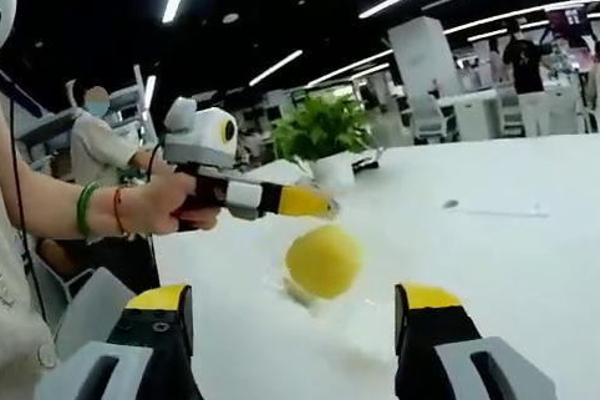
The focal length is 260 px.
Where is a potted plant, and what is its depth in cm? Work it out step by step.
Pixel: (325, 130)
Opposite edges: (280, 119), (358, 151)
Apparent size = √((358 − 280)² + (151 − 119)²) = 84 px
Real size ≈ 29.2 cm
Depth = focal length × real size / apparent size = 260 × 29.2 / 84 = 90.4 cm
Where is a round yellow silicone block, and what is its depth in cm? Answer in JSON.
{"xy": [323, 258], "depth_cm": 24.6}
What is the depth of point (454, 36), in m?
4.586
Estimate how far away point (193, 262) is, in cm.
66.5
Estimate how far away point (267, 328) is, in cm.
34.5
